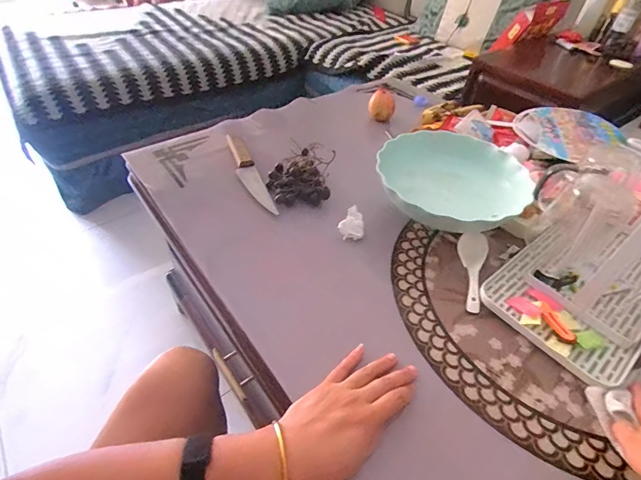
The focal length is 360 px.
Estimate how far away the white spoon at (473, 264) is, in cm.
51.4
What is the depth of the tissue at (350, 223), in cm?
56.1
